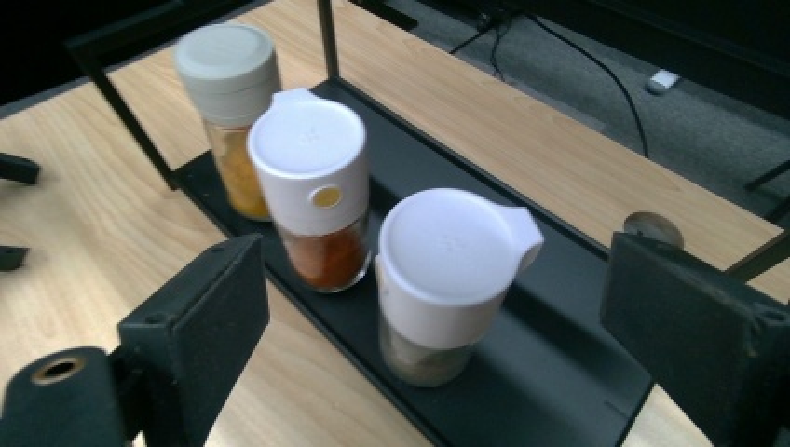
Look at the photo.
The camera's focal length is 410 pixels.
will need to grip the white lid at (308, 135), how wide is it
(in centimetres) 5.4 cm.
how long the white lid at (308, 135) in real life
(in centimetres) 7.8 cm.
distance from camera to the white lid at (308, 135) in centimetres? 20.7 cm.
